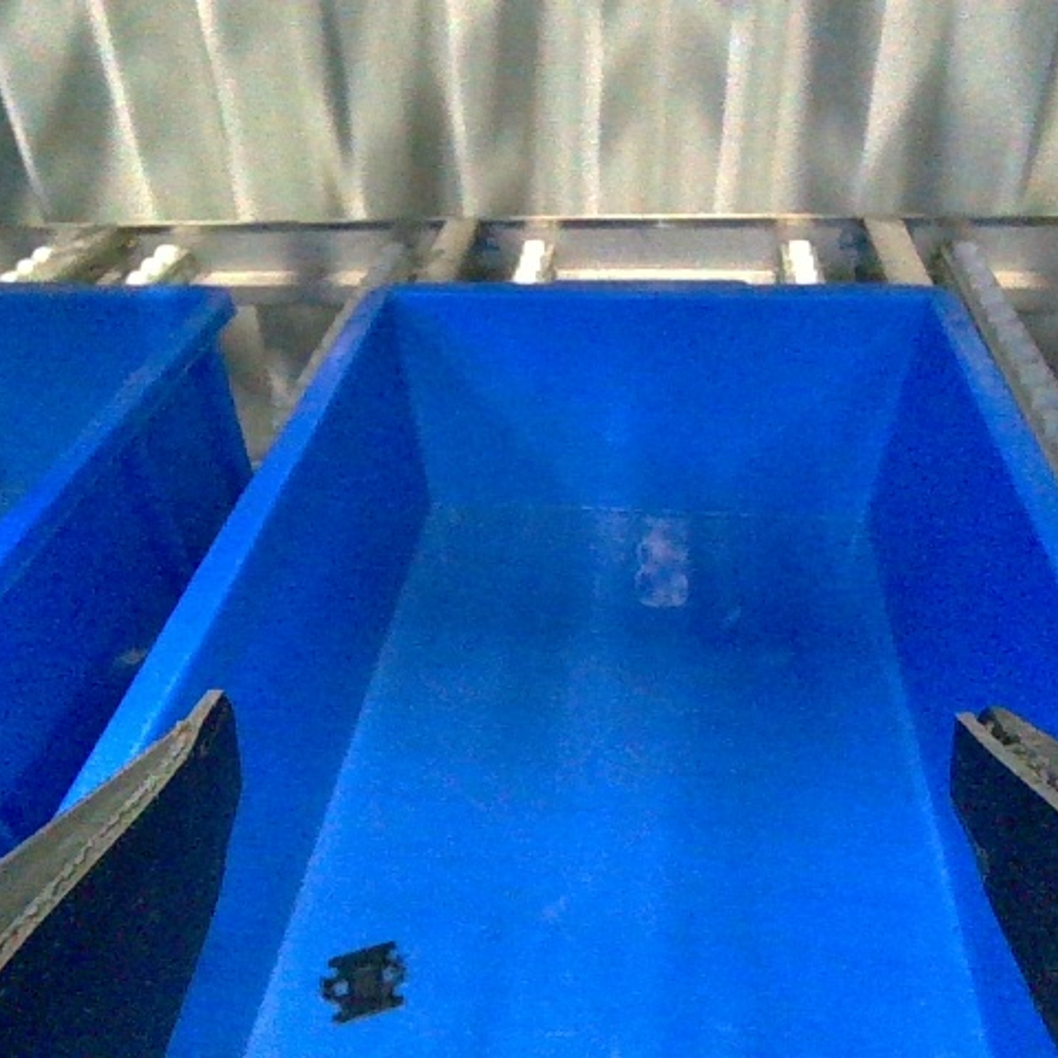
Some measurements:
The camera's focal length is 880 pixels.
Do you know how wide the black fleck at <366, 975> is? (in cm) 3.9
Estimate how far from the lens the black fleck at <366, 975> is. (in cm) 39.4
